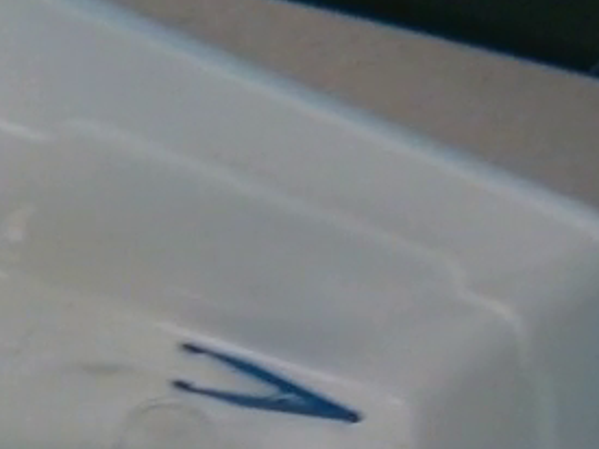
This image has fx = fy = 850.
Question: What distance separates the point at (68,62) from the camera? Give it in cm. Format: JSON
Answer: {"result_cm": 34.9}

Question: Camera-to-point at (131,173) range? Give it in cm. Format: JSON
Answer: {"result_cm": 38.8}

Question: Which of the point at (190,247) and the point at (356,375) is at the front, depth-wise? Format: JSON
Answer: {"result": "point at (190,247)"}

Question: The point at (190,247) to the point at (205,175), how far? Give it in cm. Format: JSON
Answer: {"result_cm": 5.0}

Question: the point at (253,430) vs the point at (205,175), which is further away
Format: JSON
Answer: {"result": "point at (253,430)"}

